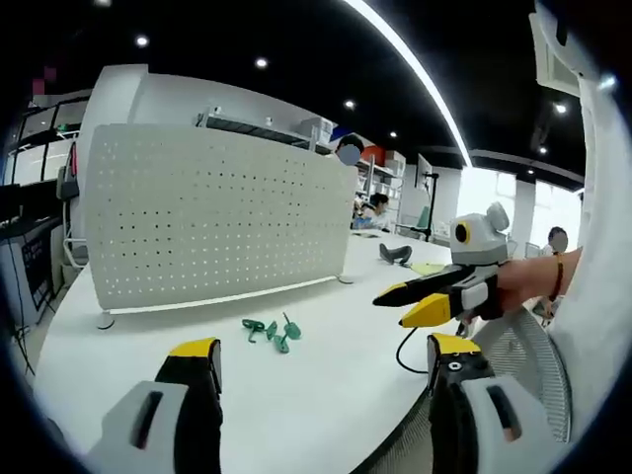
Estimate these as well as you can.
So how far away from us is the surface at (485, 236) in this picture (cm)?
18.5 centimetres.

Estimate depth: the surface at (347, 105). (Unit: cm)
323.4 centimetres.

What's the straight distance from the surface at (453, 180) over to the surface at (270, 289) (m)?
5.617 metres.

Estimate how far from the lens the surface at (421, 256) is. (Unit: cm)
119.5 centimetres.

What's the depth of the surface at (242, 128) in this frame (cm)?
219.7 centimetres.

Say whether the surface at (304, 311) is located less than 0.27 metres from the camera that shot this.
No.

